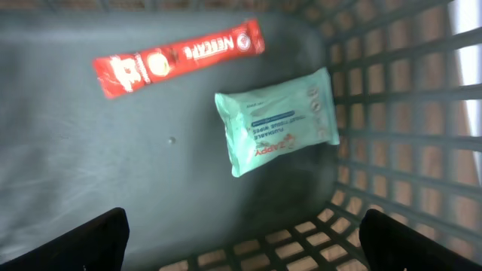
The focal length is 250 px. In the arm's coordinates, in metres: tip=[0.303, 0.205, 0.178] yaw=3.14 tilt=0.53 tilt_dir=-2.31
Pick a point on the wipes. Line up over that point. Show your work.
Wipes: pixel (278, 121)
Where the gripper would land: (184, 158)
Error right in the picture: about 0.089 m
Error up in the picture: about 0.037 m
Picture right, in the arm's axes = (cos(yaw), sin(yaw)) = (cos(3.14), sin(3.14)) = (-1.000, 0.002)
Picture up, in the arm's axes = (-sin(yaw), cos(yaw)) = (-0.002, -1.000)
Move = error right * picture right + error up * picture up = 0.089 * (-1.000, 0.002) + 0.037 * (-0.002, -1.000) = (-0.089, -0.037) m
Target = tip + move = (0.303, 0.205) + (-0.089, -0.037) = (0.214, 0.168) m
Length of the move = sqrt((-0.089)^2 + (-0.037)^2) = 0.096 m
Lined up before the move (within 0.02 m)? 0.096 >= 0.02, so no
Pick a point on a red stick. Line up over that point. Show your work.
Red stick: pixel (179, 59)
Where the gripper would land: (184, 158)
Error right in the picture: about -0.004 m
Error up in the picture: about 0.095 m
Picture right, in the arm's axes = (cos(yaw), sin(yaw)) = (cos(3.14), sin(3.14)) = (-1.000, 0.002)
Picture up, in the arm's axes = (-sin(yaw), cos(yaw)) = (-0.002, -1.000)
Move = error right * picture right + error up * picture up = -0.004 * (-1.000, 0.002) + 0.095 * (-0.002, -1.000) = (0.004, -0.095) m
Target = tip + move = (0.303, 0.205) + (0.004, -0.095) = (0.307, 0.110) m
Length of the move = sqrt(0.004^2 + (-0.095)^2) = 0.095 m
Lined up before the move (within 0.02 m)? 0.095 >= 0.02, so no
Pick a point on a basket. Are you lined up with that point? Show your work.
Basket: pixel (399, 151)
Where the gripper would land: (184, 158)
Error right in the picture: about 0.180 m
Error up in the picture: about 0.011 m
Picture right, in the arm's axes = (cos(yaw), sin(yaw)) = (cos(3.14), sin(3.14)) = (-1.000, 0.002)
Picture up, in the arm's axes = (-sin(yaw), cos(yaw)) = (-0.002, -1.000)
Move = error right * picture right + error up * picture up = 0.180 * (-1.000, 0.002) + 0.011 * (-0.002, -1.000) = (-0.180, -0.011) m
Target = tip + move = (0.303, 0.205) + (-0.180, -0.011) = (0.123, 0.194) m
Length of the move = sqrt((-0.180)^2 + (-0.011)^2) = 0.180 m
Lined up (within 0.02 m)? 0.180 >= 0.02, so no
